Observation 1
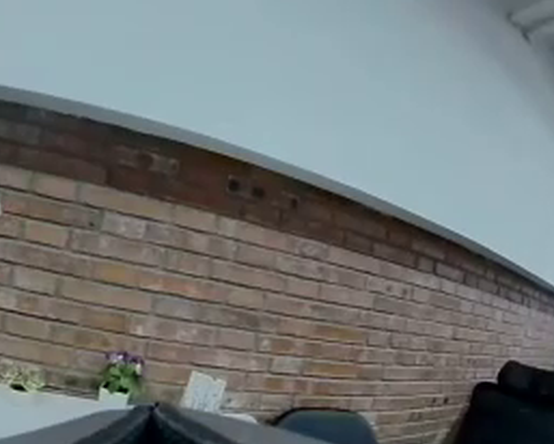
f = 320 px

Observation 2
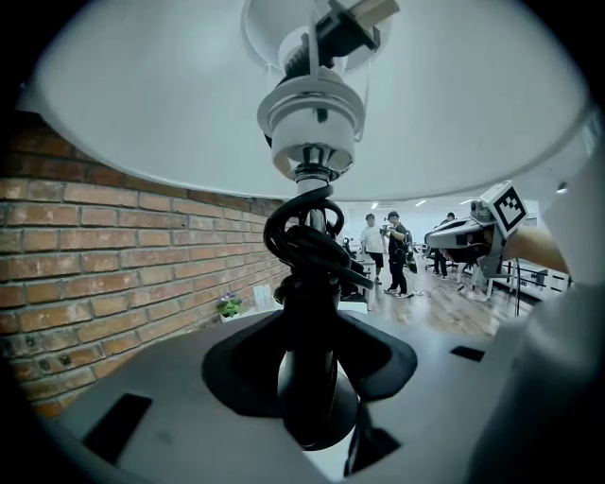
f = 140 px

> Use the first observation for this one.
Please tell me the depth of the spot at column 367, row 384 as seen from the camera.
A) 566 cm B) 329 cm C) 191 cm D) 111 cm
D
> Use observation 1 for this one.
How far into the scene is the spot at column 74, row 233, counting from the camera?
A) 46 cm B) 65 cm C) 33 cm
B
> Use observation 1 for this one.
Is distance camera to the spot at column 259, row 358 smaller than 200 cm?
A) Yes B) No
A
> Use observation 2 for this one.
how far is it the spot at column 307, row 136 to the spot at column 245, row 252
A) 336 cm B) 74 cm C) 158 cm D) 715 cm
B
